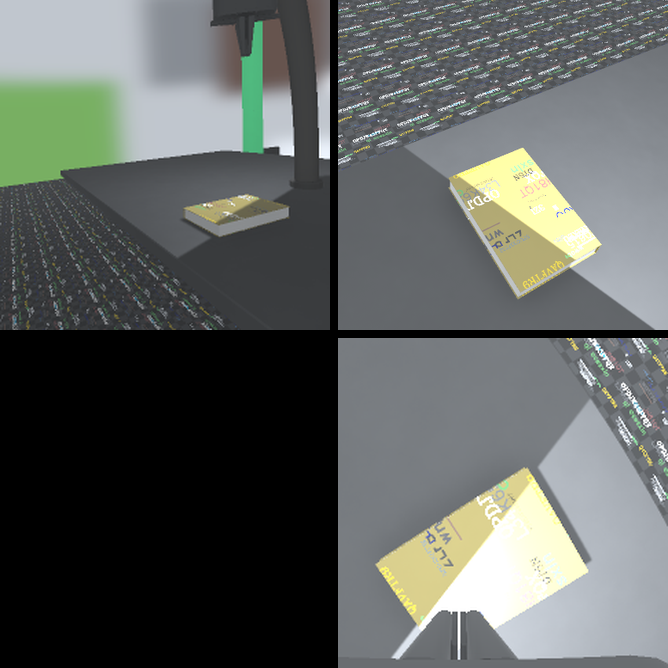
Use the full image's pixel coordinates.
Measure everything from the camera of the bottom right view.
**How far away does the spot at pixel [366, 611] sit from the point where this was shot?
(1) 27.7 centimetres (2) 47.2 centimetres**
2

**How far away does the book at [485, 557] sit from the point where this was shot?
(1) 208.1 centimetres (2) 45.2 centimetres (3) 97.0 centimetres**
2

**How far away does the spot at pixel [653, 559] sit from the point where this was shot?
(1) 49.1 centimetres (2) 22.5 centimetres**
1

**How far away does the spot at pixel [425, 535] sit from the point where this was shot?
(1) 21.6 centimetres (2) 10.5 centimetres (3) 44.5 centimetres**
3

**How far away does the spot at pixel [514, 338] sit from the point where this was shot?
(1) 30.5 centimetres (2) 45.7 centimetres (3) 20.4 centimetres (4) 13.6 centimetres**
2

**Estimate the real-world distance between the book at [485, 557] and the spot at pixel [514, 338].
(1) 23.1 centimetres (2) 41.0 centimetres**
1

